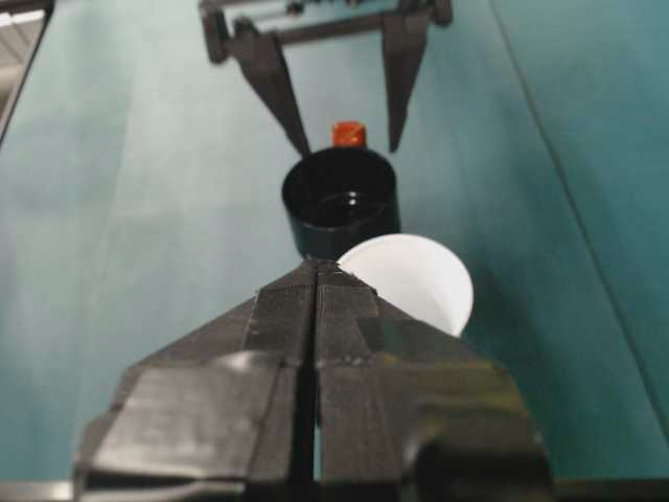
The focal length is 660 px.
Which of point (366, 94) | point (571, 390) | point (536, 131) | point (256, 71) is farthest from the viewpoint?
point (366, 94)

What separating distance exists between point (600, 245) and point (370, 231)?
154 mm

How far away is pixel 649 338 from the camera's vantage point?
37.7 cm

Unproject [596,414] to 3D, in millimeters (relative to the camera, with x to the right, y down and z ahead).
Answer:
(135, 72, 353)

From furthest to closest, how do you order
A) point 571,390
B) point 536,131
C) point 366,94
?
point 366,94
point 536,131
point 571,390

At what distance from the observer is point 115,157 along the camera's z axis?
0.545 metres

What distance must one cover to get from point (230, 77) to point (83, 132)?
139 millimetres

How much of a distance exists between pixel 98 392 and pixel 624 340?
1.046 ft

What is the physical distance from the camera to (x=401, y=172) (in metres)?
0.488

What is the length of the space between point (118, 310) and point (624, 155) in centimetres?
37.3

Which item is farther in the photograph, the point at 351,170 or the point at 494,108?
the point at 494,108

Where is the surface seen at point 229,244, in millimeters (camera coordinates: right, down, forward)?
(-84, -27, 466)

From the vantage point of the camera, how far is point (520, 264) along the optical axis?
422 mm

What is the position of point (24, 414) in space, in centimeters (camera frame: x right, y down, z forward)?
(-20.0, 8.2, 40.1)

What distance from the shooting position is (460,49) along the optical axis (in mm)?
573

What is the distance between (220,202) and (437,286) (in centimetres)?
20.9

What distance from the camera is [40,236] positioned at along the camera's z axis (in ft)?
1.635

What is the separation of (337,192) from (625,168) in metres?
0.205

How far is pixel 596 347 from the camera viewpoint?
0.378 m

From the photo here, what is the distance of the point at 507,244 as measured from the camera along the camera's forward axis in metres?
0.433

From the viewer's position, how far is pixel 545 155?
0.479 m

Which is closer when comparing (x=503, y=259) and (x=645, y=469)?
(x=645, y=469)

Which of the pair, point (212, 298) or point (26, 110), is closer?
point (212, 298)
